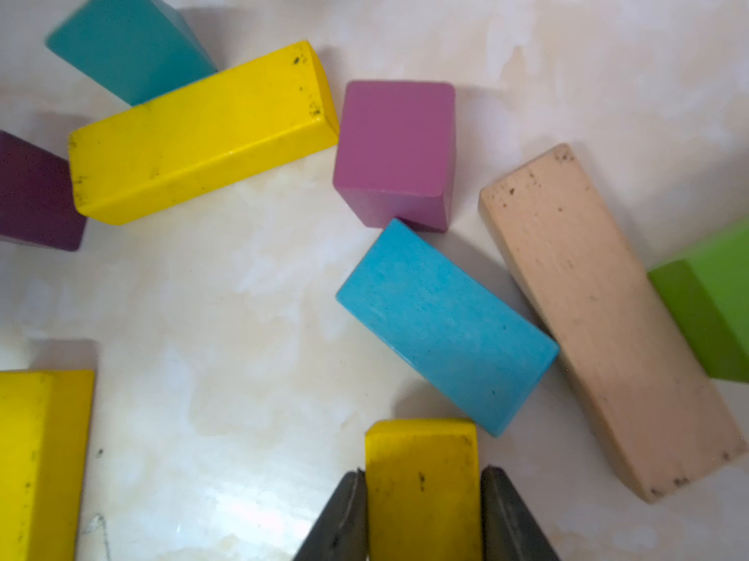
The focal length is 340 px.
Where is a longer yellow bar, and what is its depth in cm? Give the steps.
Location: (251, 118)
Edges: (74, 185), (328, 89)
Size in pixels = sqrt((328 - 74)^2 + (185 - 89)^2) = 272 px
Actual size ≈ 9.2 cm
Depth = focal length * actual size / size in pixels = 340 * 9.2 / 272 = 11.5 cm
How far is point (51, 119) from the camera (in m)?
0.139
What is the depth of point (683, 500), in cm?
9.9
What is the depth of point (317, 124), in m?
0.111
